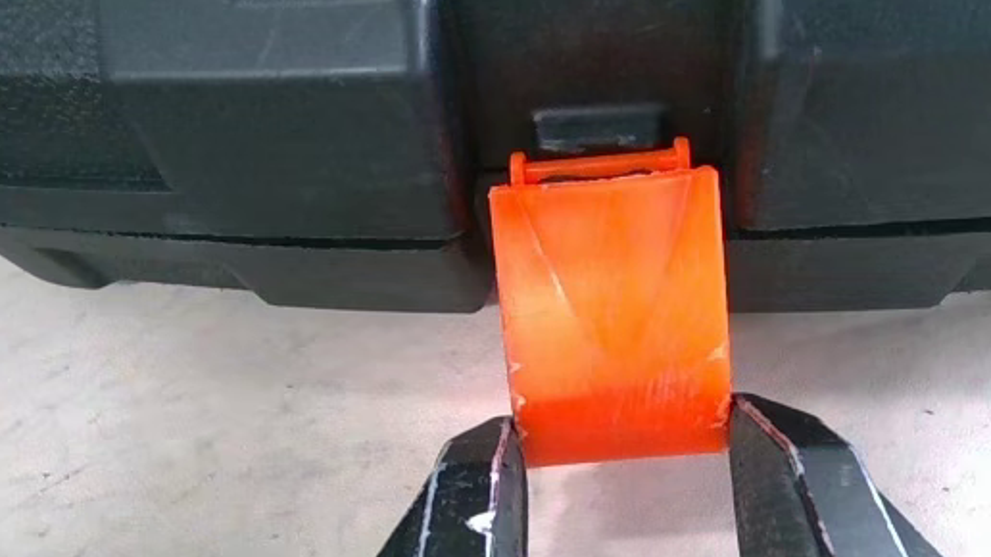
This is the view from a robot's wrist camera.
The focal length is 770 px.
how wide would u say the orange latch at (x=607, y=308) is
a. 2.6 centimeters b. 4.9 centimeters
a.
